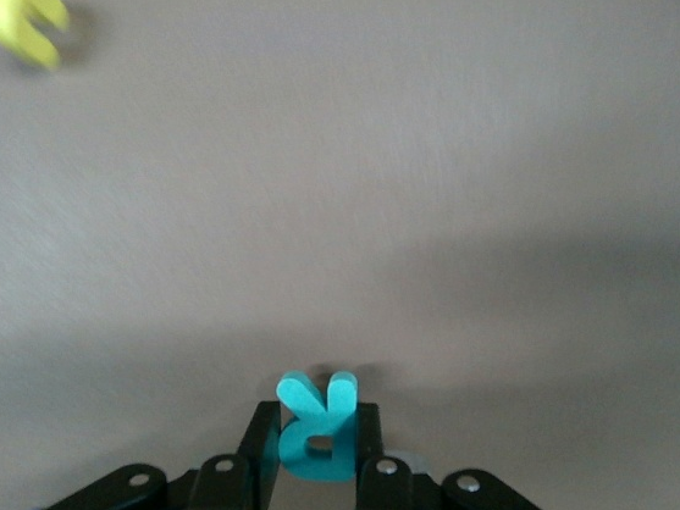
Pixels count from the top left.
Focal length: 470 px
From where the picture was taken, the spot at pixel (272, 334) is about 7 inches away.
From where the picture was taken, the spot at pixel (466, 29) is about 7 inches away.
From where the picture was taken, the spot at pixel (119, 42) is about 7 inches away.
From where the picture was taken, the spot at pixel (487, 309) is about 7 inches away.
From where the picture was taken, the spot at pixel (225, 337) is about 7 inches away.
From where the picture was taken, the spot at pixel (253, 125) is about 7 inches away.
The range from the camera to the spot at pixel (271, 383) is 7 inches.
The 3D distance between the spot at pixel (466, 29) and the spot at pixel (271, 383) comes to 6 inches.
